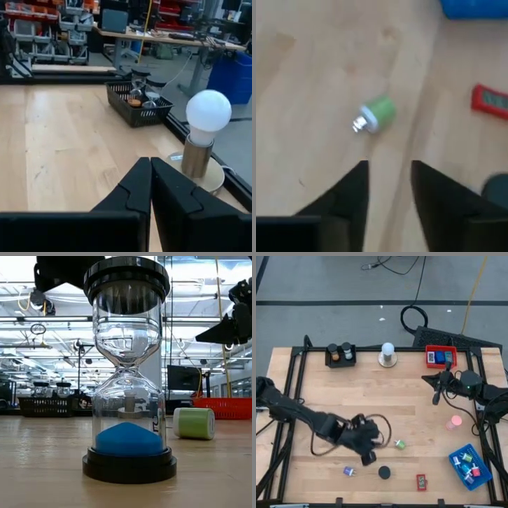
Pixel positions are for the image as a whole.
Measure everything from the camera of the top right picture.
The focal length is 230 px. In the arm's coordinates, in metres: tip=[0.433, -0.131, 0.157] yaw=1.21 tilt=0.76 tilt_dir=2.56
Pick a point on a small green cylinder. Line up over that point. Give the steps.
Small green cylinder: at (377, 115)
Spot straight below the gripper: (349, 197)
Gap right in the picture ≈ 0.025 m
Gap up in the picture ≈ 0.085 m
Picture right, in the arm's axes = (cos(yaw), sin(yaw)) = (cos(1.21), sin(1.21)) = (0.353, 0.936)
Picture up, in the arm's axes = (-sin(yaw), cos(yaw)) = (-0.936, 0.353)
Move = gap right × picture right + gap up × picture up = 0.025 × (0.353, 0.936) + 0.085 × (-0.936, 0.353) = (-0.071, 0.053) m
New position = tip + move = (0.433, -0.131) + (-0.071, 0.053) = (0.362, -0.078) m
Length of the move = √((-0.071)² + 0.053²) = 0.089 m
Lined up to begin with (within 0.02 m)? 0.089 ≥ 0.02, so no
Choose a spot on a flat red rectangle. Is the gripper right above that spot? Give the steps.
Flat red rectangle: at (495, 101)
Spot straight below the gripper: (349, 197)
Gap right in the picture ≈ 0.191 m
Gap up in the picture ≈ 0.125 m
Picture right, in the arm's axes = (cos(yaw), sin(yaw)) = (cos(1.21), sin(1.21)) = (0.353, 0.936)
Picture up, in the arm's axes = (-sin(yaw), cos(yaw)) = (-0.936, 0.353)
Move = gap right × picture right + gap up × picture up = 0.191 × (0.353, 0.936) + 0.125 × (-0.936, 0.353) = (-0.050, 0.223) m
New position = tip + move = (0.433, -0.131) + (-0.050, 0.223) = (0.383, 0.092) m
Length of the move = √((-0.050)² + 0.223²) = 0.229 m
Lined up (within 0.02 m)? 0.229 ≥ 0.02, so no
